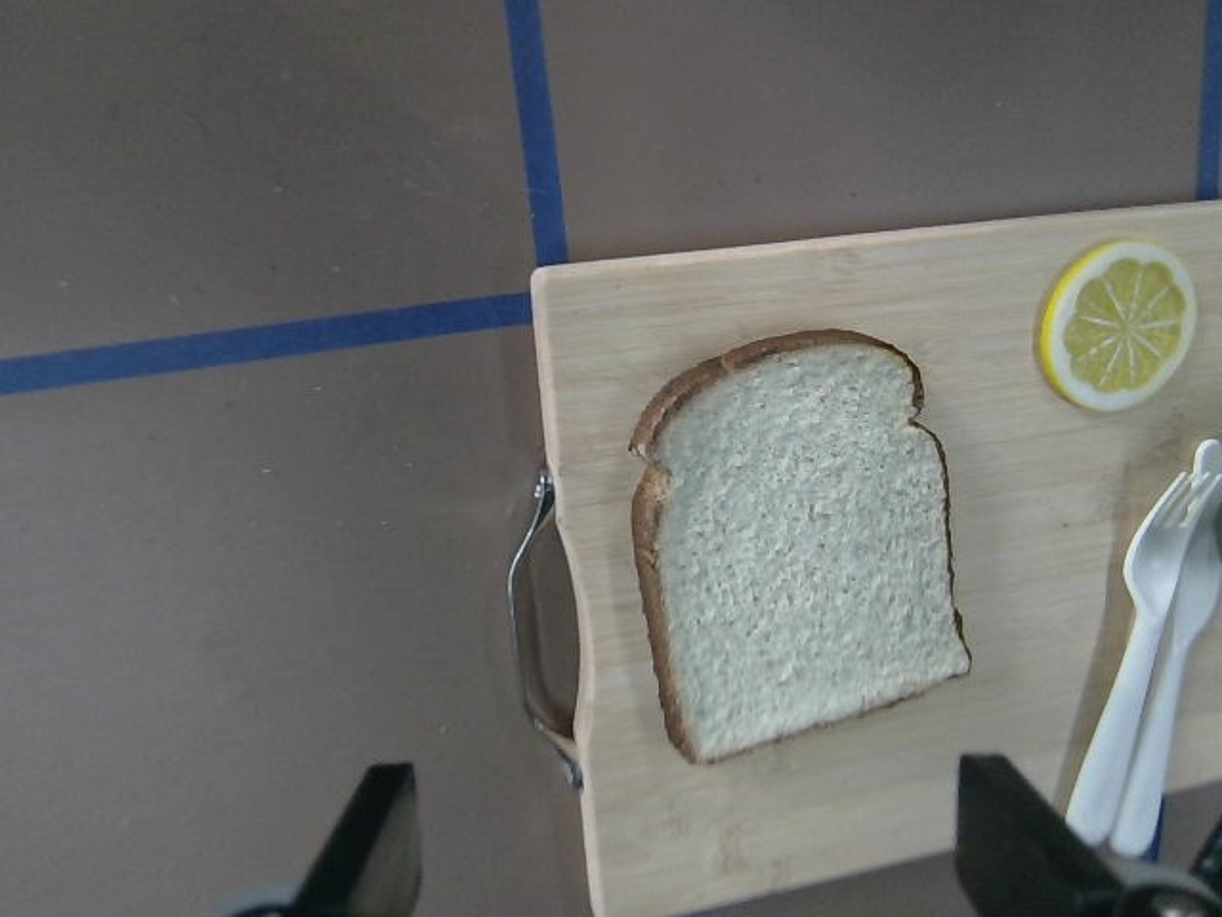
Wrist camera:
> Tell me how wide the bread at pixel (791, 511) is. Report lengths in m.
About 0.104 meters.
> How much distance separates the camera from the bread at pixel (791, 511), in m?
About 0.287 meters.
